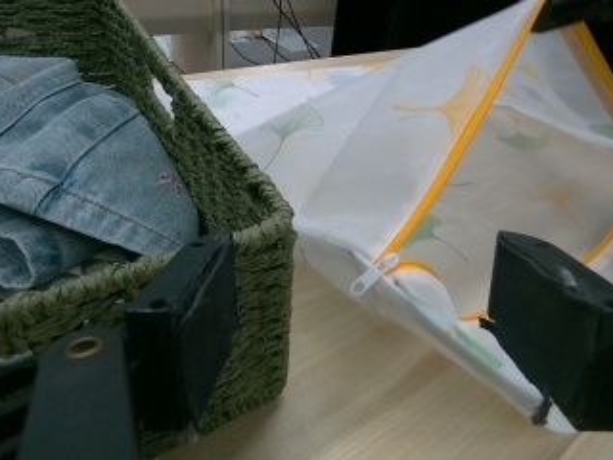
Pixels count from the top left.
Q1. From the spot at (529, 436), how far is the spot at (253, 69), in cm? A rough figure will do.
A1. About 49 centimeters apart.

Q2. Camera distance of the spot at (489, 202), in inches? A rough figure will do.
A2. It's roughly 14 inches from the lens.

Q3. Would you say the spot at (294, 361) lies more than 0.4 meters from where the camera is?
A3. no

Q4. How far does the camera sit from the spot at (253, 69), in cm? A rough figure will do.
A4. About 54 centimeters.

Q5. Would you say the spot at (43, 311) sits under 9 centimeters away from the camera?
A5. no

